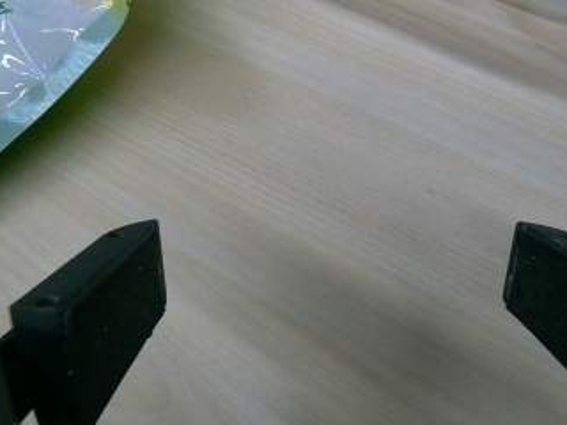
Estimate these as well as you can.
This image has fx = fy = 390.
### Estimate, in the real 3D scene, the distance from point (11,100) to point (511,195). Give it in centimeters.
18.6 centimeters.

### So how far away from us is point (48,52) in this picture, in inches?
5.8 inches.

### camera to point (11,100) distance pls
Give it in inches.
5.8 inches.

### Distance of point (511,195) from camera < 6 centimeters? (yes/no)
No.

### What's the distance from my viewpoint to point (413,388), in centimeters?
12.4 centimeters.

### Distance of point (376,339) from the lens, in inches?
5.1 inches.

